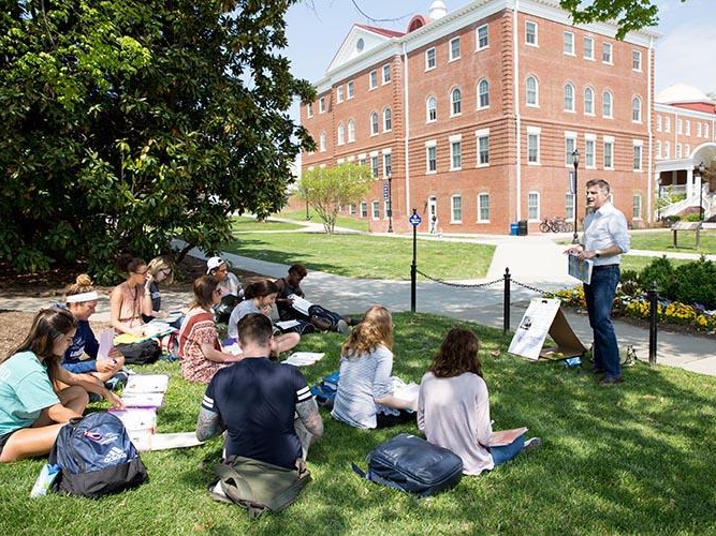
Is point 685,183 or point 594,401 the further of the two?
point 685,183

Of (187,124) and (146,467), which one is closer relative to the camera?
(146,467)

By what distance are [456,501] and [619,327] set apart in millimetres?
6285

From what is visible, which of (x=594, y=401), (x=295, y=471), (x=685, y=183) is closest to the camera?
(x=295, y=471)

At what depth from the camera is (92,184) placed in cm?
1183

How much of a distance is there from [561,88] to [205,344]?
36.7 meters

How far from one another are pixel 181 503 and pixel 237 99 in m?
11.6

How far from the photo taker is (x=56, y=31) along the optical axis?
1153 cm

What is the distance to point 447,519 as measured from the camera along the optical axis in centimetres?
348

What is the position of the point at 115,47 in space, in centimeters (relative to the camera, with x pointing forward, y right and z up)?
(1130, -468, 426)

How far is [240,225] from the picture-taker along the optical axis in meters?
47.2

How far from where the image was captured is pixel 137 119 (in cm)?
1338

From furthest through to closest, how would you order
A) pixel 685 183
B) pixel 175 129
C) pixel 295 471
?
1. pixel 685 183
2. pixel 175 129
3. pixel 295 471

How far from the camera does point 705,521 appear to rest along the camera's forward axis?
3413 millimetres

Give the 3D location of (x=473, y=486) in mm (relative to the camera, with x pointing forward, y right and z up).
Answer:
(3865, 779, -1467)

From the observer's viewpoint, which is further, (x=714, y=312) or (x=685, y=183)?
(x=685, y=183)

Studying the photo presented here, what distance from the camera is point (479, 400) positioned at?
405 cm

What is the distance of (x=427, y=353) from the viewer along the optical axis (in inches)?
291

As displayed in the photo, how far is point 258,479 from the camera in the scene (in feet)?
12.0

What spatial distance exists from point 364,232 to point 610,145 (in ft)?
60.2

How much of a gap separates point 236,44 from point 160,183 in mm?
4187

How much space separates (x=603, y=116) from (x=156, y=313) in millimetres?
38773

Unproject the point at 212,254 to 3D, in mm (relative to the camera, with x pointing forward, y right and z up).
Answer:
(13401, -3354, 308)
